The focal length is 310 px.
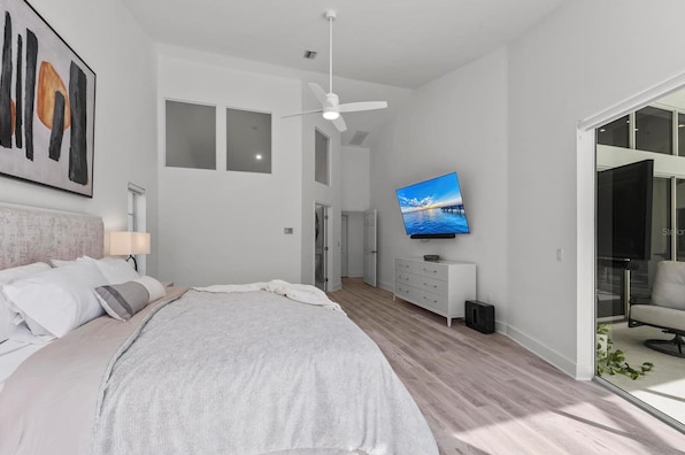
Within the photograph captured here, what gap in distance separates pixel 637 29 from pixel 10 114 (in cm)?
415

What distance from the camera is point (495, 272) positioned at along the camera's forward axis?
3.95m

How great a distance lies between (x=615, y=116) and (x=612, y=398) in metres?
2.17

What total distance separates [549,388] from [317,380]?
2.15 metres

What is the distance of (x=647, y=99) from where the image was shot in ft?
7.28

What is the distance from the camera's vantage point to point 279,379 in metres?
1.33

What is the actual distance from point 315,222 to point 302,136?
1.58m

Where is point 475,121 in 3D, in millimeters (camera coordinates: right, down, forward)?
(1805, -1446, 4275)

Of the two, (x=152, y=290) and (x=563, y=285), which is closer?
(x=152, y=290)

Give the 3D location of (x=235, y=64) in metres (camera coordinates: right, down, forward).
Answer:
(-1.65, -2.49, 4.73)

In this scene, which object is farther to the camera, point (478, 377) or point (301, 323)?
point (478, 377)

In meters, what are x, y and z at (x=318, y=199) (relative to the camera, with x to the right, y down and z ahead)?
(-0.47, -0.55, 6.04)

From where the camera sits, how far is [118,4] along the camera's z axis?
10.7 ft

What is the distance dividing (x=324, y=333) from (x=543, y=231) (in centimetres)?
272

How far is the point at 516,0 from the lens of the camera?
3.12 metres

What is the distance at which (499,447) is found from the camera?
177 centimetres

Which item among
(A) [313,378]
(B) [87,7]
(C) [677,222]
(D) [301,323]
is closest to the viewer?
(A) [313,378]

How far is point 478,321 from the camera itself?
12.7ft

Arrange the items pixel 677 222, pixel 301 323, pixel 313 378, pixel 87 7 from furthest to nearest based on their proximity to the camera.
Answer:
pixel 87 7, pixel 677 222, pixel 301 323, pixel 313 378

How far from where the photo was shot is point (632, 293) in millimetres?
2616

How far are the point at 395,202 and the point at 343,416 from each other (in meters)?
5.36

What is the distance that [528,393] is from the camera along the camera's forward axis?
2391mm
